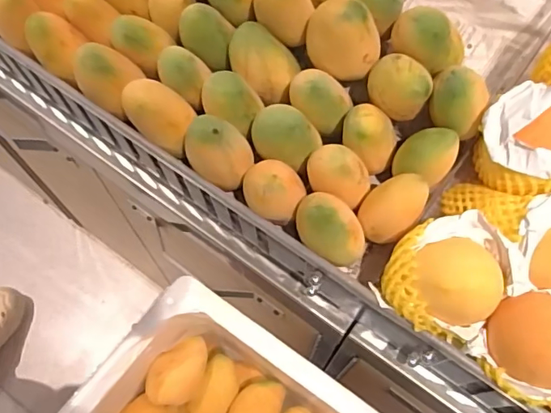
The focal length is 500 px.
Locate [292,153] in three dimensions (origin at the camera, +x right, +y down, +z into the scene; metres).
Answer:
(0.016, -0.049, 0.467)

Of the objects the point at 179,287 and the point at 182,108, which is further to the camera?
the point at 179,287

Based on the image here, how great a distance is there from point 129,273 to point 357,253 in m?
1.05

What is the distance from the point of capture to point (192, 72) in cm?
48.9

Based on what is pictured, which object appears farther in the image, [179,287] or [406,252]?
[179,287]

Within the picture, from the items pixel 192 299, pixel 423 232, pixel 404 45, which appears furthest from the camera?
pixel 192 299

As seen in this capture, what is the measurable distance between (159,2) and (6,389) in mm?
1074

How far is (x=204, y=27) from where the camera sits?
0.50 metres

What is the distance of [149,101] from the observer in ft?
1.49

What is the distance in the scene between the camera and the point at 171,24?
0.56 metres

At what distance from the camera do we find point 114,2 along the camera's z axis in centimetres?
54.1

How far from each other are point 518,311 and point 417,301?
0.258 ft

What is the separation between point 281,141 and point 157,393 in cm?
36.6

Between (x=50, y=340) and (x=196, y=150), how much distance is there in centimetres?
106.4

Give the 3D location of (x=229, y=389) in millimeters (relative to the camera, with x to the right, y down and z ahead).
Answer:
(-60, 238, 657)

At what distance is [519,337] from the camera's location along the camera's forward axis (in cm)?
37.6

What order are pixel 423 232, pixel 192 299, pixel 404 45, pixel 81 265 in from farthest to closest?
pixel 81 265 > pixel 192 299 > pixel 404 45 > pixel 423 232

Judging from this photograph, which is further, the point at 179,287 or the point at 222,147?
the point at 179,287

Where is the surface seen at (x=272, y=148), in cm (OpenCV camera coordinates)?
(-0.3, -5.3, 46.4)

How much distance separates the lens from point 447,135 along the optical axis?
0.42 metres

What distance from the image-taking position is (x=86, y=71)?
47.4 centimetres

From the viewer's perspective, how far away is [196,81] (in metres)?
0.49

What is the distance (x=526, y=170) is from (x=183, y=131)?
0.989 ft
